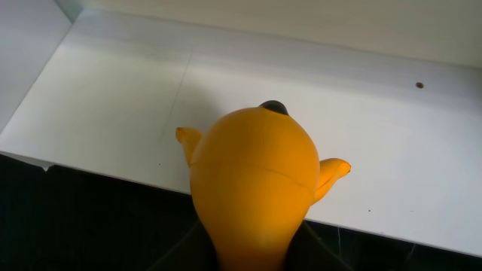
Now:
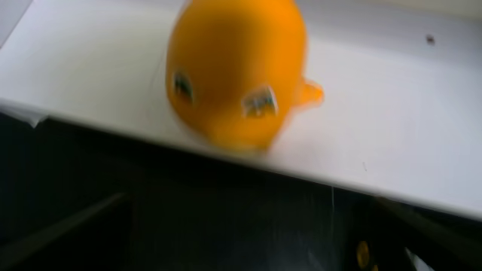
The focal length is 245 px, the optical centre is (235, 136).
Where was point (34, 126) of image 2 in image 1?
[45, 169]
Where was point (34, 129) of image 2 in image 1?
[45, 172]
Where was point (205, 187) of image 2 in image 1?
hidden
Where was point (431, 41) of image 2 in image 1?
[421, 86]
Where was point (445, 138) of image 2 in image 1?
[443, 180]
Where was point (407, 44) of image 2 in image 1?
[400, 90]
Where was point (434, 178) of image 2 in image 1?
[437, 219]
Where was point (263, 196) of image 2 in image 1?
hidden
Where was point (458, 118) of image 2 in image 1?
[453, 160]
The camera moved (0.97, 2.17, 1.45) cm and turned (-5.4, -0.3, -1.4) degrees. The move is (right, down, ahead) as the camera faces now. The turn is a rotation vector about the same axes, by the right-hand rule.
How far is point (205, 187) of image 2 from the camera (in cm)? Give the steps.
Same point in image 1: hidden, so can't triangulate
Estimated depth ≈ 29.0 cm
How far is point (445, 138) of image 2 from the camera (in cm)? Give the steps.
Same point in image 1: (443, 180)
Lens distortion: small
With the camera's turn undone = (443, 180) rotated by (5.4, 0.3, 1.4) degrees = (442, 162)
Parallax in y = 162 - 138 = 24 px
Pixels from centre = 162 - 136 = 26 px
Depth = (focal length · move down - pixels from centre · move ahead) / parallax = (245 · 2.17 - 26 · 1.45) / 24 = (531.65 - 37.7) / 24 = 493.95 / 24 = 20.6 cm
